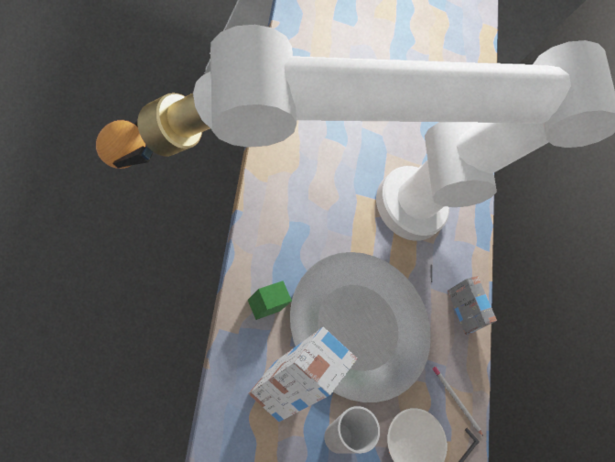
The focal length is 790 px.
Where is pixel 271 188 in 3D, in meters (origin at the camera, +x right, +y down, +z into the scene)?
(-0.064, -0.076, 1.420)

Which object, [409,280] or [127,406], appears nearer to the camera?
[409,280]

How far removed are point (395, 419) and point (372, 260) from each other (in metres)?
0.283

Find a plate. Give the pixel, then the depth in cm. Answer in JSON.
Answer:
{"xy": [365, 322], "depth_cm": 138.3}

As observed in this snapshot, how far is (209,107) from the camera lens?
1049 mm

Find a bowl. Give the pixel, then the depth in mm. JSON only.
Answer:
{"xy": [416, 437], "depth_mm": 1335}

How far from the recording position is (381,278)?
142.0 centimetres

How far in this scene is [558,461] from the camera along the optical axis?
1.547m

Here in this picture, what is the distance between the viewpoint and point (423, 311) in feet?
4.651

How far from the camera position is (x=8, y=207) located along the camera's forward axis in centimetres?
198.6

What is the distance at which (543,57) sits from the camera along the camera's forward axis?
3.831 feet

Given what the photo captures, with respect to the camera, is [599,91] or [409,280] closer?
[599,91]

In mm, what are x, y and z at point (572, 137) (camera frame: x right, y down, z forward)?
(397, -139, 1171)

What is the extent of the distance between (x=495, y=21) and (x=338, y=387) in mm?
978

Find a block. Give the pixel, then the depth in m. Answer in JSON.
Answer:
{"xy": [269, 300], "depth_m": 1.271}

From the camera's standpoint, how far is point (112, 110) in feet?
7.189

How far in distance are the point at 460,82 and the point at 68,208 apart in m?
1.268

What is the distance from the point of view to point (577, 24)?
6.313 feet

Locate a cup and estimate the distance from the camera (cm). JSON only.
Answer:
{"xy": [352, 432], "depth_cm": 128.9}

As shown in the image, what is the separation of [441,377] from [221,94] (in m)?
0.677
